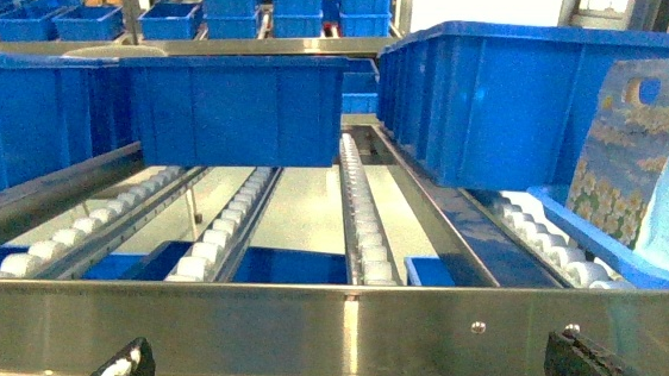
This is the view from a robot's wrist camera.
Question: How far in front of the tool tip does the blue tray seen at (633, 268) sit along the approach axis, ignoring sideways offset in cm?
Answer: 18.4

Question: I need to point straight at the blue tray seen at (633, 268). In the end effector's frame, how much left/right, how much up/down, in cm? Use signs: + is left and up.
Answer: [-20.0, -10.1]

